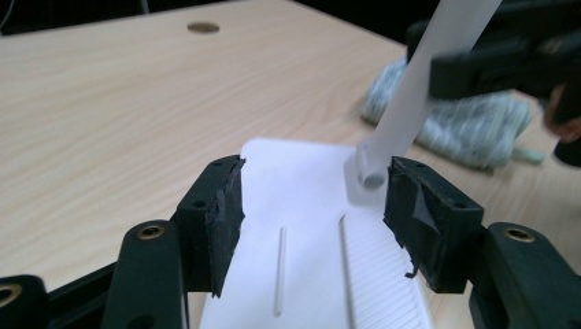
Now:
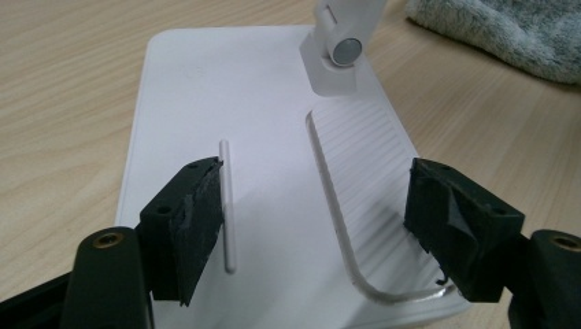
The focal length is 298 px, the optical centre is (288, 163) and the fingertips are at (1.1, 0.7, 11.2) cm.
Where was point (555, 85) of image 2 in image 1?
[466, 169]
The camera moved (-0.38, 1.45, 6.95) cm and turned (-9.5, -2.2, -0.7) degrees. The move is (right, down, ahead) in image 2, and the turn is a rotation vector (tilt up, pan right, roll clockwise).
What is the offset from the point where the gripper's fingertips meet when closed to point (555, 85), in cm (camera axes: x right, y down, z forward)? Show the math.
Match in image 1: (466, 169)
Lens distortion: small
Without the rotation = (466, 169) rotated by (9.5, 2.2, 0.7) degrees = (484, 121)
Parallax in x = 484 - 555 = -71 px
Pixels from centre = 484 - 288 = 196 px
Depth = (focal length * move right - pixels from centre * move ahead) / parallax = (298 * (-0.38) - 196 * 6.95) / (-71) = (-113.24 - 1362.2) / (-71) = -1475.44 / (-71) = 20.8 cm
Right of the camera ~ 18.8 cm
Down from the camera ~ -5.5 cm
Offset = (right, down, depth) - fingertips = (18.8, -5.5, 20.8) - (1.1, 0.7, 11.2) = (17.7, -6.2, 9.6) cm
Would the fingertips close on that exact spot? no
